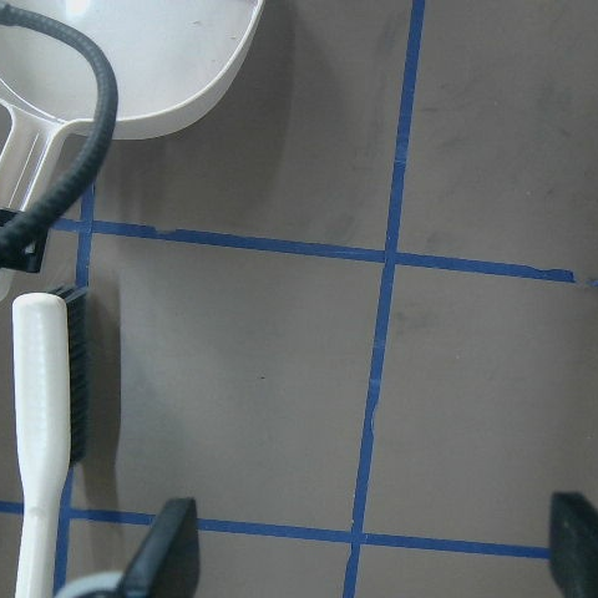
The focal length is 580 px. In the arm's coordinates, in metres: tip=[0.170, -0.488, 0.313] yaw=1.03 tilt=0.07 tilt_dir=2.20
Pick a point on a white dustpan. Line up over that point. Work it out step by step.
White dustpan: pixel (177, 52)
Where the gripper would land: (334, 358)
Offset right in the image ≈ -0.119 m
Offset up in the image ≈ 0.242 m
Image right, in the arm's axes = (cos(yaw), sin(yaw)) = (cos(1.03), sin(1.03)) = (0.515, 0.857)
Image up, in the arm's axes = (-sin(yaw), cos(yaw)) = (-0.857, 0.515)
Move = offset right × image right + offset up × image up = -0.119 × (0.515, 0.857) + 0.242 × (-0.857, 0.515) = (-0.269, 0.023) m
Goal = tip + move = (0.170, -0.488) + (-0.269, 0.023) = (-0.099, -0.465) m
Distance to move = √((-0.269)² + 0.023²) = 0.270 m
Already lined up (within 0.02 m)? 0.270 ≥ 0.02, so no
